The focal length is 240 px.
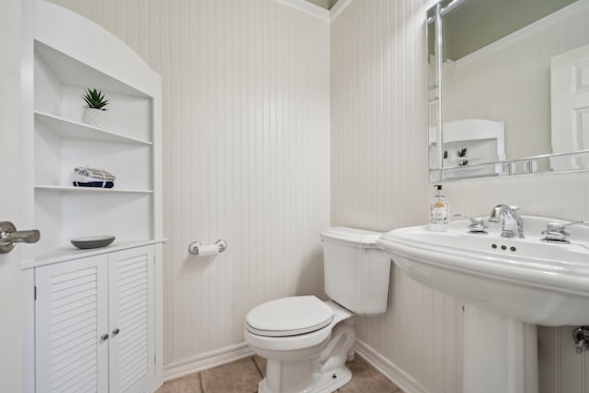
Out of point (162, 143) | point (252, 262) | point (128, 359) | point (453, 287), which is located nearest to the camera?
point (453, 287)

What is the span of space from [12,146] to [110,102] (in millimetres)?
835

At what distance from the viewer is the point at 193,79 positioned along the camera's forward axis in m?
1.42

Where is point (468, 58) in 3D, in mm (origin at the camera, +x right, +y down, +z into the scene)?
(766, -609, 1096)

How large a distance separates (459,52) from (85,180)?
174 centimetres

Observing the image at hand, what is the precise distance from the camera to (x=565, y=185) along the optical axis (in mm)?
811

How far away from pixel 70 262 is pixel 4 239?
1.78 ft

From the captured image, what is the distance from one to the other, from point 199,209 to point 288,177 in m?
0.63

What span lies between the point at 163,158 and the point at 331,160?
3.70 ft

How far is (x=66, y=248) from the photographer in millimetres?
1019

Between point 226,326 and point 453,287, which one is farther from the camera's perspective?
point 226,326

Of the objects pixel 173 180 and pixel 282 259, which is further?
pixel 282 259

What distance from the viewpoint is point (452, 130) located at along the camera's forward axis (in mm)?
1120

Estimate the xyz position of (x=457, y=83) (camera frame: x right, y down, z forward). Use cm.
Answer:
(73, -51, 112)

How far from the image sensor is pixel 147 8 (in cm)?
131

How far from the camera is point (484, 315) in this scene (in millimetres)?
718

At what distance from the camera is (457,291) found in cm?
65

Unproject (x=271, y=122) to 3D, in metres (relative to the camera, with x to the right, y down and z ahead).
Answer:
(-0.16, -0.50, 1.65)

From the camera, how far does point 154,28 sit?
132 cm

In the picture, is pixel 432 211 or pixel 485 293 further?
pixel 432 211

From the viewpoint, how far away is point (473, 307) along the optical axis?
29.7 inches

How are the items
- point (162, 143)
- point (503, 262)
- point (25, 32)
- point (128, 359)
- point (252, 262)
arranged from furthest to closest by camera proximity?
point (252, 262)
point (162, 143)
point (128, 359)
point (25, 32)
point (503, 262)

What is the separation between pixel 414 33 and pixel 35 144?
1756 millimetres
